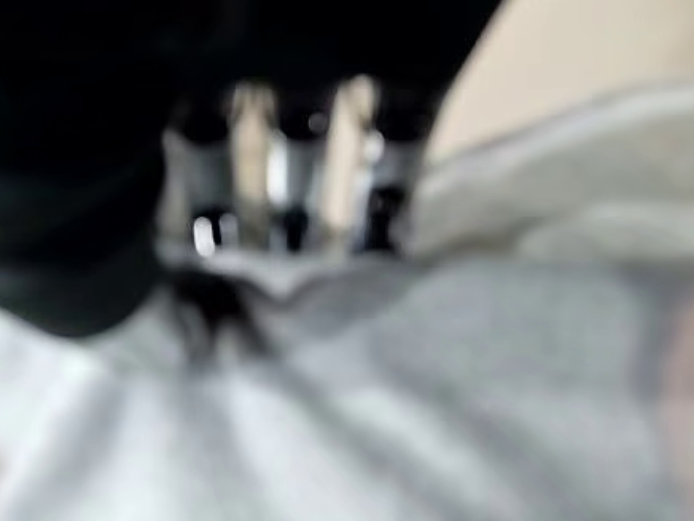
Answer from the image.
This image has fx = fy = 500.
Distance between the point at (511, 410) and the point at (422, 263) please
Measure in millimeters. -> about 39 mm
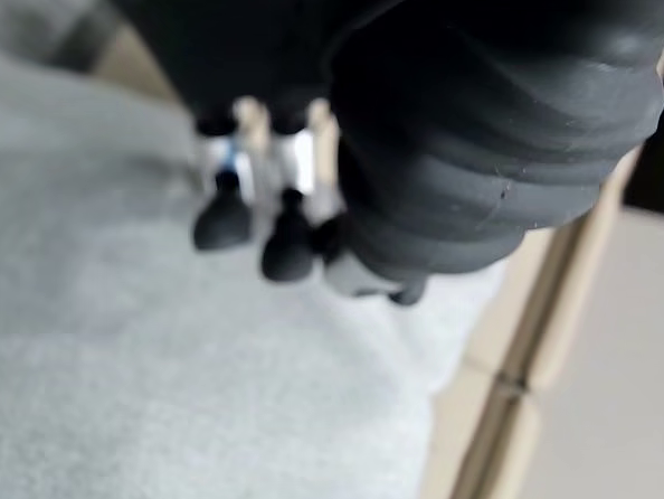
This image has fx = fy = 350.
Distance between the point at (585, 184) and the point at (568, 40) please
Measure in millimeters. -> about 30 mm
